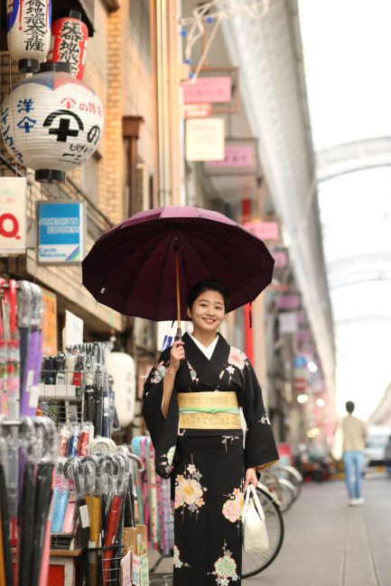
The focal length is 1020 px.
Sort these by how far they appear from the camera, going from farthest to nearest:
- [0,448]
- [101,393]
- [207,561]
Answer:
[101,393] → [207,561] → [0,448]

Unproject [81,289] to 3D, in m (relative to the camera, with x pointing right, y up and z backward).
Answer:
(-1.42, 0.04, -12.78)

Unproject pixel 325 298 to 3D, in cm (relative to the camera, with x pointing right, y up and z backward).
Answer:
(691, -31, -5444)

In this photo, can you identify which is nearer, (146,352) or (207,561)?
(207,561)

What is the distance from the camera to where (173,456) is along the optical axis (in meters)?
5.47

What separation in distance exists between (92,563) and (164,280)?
180cm

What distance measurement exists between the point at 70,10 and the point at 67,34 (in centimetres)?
24

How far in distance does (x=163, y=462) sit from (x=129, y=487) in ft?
2.79

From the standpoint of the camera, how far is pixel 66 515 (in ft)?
18.1

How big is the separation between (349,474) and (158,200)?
8101mm

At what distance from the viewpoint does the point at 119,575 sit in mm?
5637

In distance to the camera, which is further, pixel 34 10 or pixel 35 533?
pixel 34 10

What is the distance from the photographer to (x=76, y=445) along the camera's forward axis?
6.07 metres

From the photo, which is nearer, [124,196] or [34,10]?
[34,10]

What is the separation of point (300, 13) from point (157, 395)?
55.1 feet

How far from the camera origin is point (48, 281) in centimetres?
1069

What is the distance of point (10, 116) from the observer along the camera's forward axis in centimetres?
814

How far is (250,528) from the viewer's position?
214 inches

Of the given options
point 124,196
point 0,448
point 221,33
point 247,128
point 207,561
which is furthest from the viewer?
point 247,128

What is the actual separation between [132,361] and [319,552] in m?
4.39

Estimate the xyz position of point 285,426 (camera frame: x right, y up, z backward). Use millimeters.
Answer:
(3964, -5887, -44969)

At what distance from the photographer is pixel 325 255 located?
1930 inches

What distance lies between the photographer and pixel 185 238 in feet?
20.1
